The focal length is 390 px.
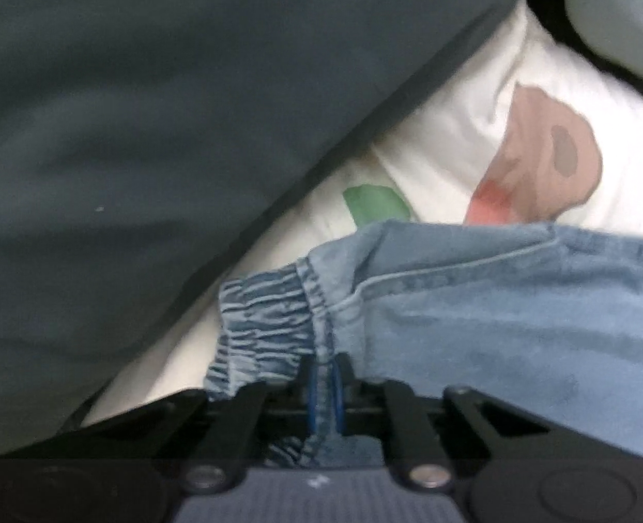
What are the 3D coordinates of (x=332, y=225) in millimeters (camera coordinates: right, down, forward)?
(6, -18, 194)

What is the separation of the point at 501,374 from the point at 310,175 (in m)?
0.116

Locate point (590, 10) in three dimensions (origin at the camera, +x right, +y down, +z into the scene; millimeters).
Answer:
(192, -182, 178)

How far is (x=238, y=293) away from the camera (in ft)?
0.507

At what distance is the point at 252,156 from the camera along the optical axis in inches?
5.20

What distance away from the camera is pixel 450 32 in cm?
14.6

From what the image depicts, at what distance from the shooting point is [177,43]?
8.9 centimetres

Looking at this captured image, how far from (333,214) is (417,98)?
0.074 metres

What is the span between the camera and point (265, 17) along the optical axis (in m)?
0.101

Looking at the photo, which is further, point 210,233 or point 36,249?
point 210,233

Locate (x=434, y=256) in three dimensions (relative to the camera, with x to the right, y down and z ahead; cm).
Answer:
(4.8, -0.2, 15.6)

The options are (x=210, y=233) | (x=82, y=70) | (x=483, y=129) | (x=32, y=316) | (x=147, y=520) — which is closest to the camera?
(x=147, y=520)

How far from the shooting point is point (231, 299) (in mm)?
154

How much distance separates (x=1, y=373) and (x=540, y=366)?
0.714 feet

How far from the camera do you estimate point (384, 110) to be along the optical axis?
0.162 metres

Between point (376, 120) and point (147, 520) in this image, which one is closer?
point (147, 520)

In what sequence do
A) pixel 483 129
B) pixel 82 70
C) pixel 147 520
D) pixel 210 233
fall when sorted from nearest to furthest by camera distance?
pixel 147 520 → pixel 82 70 → pixel 210 233 → pixel 483 129

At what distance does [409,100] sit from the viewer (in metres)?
0.168

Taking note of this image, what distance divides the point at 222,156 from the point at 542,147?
0.172 metres

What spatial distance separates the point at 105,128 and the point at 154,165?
0.068 ft

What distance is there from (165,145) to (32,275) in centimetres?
5.9

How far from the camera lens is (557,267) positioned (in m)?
0.157
